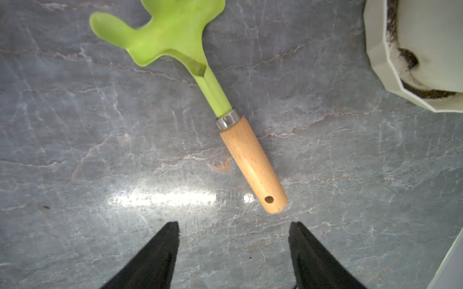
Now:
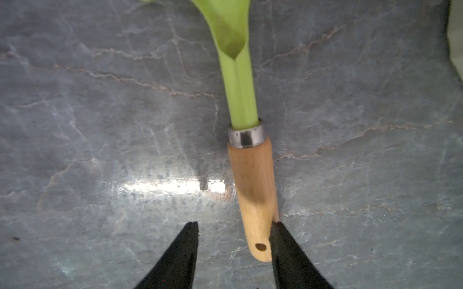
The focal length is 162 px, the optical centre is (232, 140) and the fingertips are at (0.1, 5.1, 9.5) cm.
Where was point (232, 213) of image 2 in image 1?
[230, 183]
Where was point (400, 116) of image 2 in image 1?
[346, 105]
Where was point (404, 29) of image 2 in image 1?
[341, 48]
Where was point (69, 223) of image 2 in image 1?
[96, 192]
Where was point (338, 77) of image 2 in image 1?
[303, 77]
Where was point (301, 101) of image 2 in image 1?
[279, 93]
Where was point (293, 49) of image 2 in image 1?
[272, 58]
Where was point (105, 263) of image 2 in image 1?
[120, 232]
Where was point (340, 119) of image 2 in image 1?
[306, 106]
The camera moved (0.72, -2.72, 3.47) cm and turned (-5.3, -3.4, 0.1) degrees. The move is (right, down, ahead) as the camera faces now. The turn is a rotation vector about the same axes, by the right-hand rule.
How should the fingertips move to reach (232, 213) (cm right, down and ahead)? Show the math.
Same point in image 1: (230, 183)
Lens distortion: small
Corrected for the turn = (230, 183) rotated by (5.3, 3.4, -0.1) degrees = (240, 167)
Disparity in y = 167 - 213 = -46 px
Pixels from centre = 167 - 140 = 27 px
Depth = (focal length * move down - pixels from centre * move ahead) / disparity = (162 * (-2.72) - 27 * 3.47) / (-46) = (-440.64 - 93.69) / (-46) = -534.33 / (-46) = 11.6 cm
Right of the camera ≈ 0.0 cm
Down from the camera ≈ 4.9 cm
Offset = (right, down, depth) - fingertips = (0.0, 4.9, 11.6) - (0.1, 5.1, 9.5) = (-0.1, -0.2, 2.1) cm
Between the fingers? no
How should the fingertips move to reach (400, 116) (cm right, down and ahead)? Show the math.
Same point in image 1: (346, 105)
Lens distortion: small
Corrected for the turn = (346, 105) rotated by (5.3, 3.4, -0.1) degrees = (364, 87)
Disparity in x = 364 - 400 = -36 px
Pixels from centre = 364 - 232 = 132 px
Depth = (focal length * move right - pixels from centre * move ahead) / disparity = (162 * 0.72 - 132 * 3.47) / (-36) = (116.64 - 458.04) / (-36) = -341.4 / (-36) = 9.5 cm
Right of the camera = (x - centre x) * depth / focal length = (400 - 232) * 9.5 / 162 = 9.9 cm
Down from the camera = (y - centre y) * depth / focal length = (116 - 140) * 9.5 / 162 = -1.4 cm
Offset = (right, down, depth) - fingertips = (9.9, -1.4, 9.5) - (0.1, 5.1, 9.5) = (9.8, -6.5, 0.0) cm
Between the fingers? no
